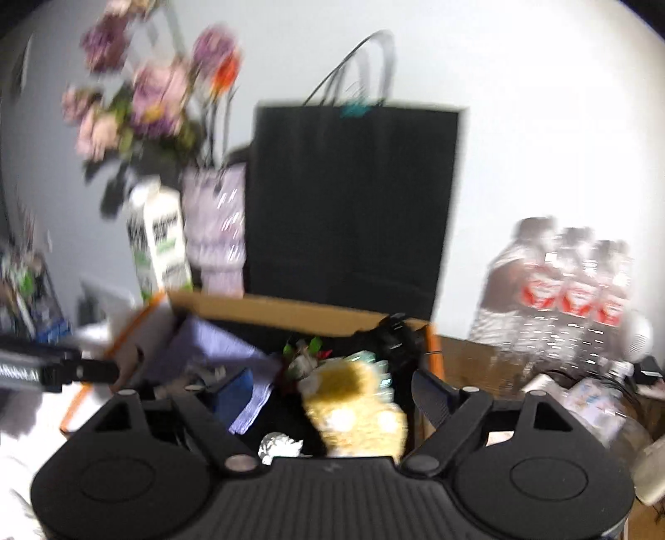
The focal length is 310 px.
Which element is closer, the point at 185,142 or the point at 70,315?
the point at 185,142

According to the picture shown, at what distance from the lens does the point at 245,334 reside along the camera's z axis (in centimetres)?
34.4

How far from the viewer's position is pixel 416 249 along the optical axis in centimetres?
32.7

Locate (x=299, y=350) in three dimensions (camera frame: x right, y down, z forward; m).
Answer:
(-0.037, 0.053, 0.317)

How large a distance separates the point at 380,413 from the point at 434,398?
0.13 m

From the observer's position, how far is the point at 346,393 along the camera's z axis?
0.701 feet

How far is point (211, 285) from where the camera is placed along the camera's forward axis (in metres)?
0.47

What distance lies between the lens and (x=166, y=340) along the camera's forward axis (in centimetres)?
35.3

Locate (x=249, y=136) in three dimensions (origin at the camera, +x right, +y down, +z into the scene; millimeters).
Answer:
(-137, -265, 439)

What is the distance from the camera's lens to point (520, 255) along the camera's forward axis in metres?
0.38

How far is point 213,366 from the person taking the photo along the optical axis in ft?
1.02

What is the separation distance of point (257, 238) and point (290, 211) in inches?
2.49

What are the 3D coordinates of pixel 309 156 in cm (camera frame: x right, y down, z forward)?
(-2.9, -16.8, 33.7)

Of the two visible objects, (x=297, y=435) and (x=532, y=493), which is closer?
(x=532, y=493)

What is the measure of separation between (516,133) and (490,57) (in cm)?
11.1

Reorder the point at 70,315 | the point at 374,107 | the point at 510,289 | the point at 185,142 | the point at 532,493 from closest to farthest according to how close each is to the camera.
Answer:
the point at 532,493 < the point at 374,107 < the point at 185,142 < the point at 510,289 < the point at 70,315

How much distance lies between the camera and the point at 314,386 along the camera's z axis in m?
0.22

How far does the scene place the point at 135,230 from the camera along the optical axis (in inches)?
15.81

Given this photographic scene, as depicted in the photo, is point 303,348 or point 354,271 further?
point 354,271

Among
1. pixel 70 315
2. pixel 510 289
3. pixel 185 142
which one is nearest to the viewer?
pixel 185 142

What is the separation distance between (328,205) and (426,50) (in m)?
0.26

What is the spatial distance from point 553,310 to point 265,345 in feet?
1.33

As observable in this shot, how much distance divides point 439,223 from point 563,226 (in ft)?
0.70
